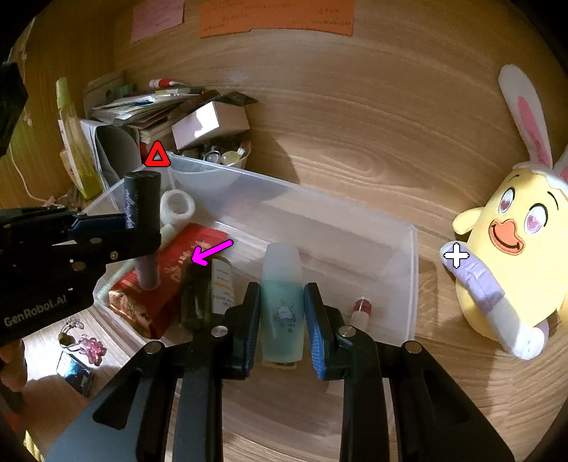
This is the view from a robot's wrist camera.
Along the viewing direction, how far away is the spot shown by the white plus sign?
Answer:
15 cm.
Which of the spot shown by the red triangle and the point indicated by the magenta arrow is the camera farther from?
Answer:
The spot shown by the red triangle.
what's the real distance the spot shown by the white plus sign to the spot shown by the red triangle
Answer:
35 cm.
